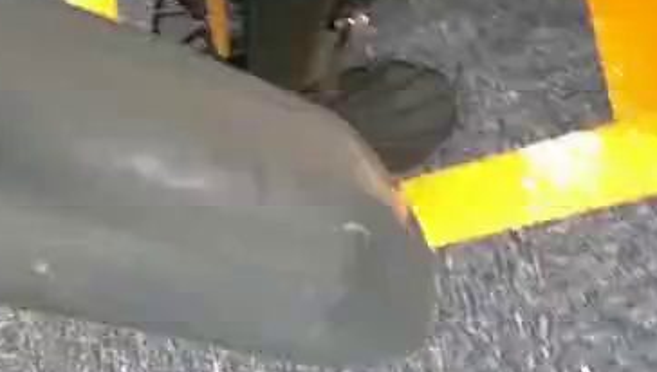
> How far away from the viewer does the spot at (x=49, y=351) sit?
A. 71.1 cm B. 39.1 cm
A
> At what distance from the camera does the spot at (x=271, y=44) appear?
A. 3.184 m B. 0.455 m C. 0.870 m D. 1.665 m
B
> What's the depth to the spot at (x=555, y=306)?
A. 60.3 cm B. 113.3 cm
A
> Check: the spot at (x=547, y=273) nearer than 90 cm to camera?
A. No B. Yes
B
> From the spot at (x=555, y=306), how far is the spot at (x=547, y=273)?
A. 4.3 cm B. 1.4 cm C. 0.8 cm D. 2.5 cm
D
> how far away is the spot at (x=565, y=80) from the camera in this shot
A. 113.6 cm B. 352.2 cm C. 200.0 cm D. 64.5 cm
D
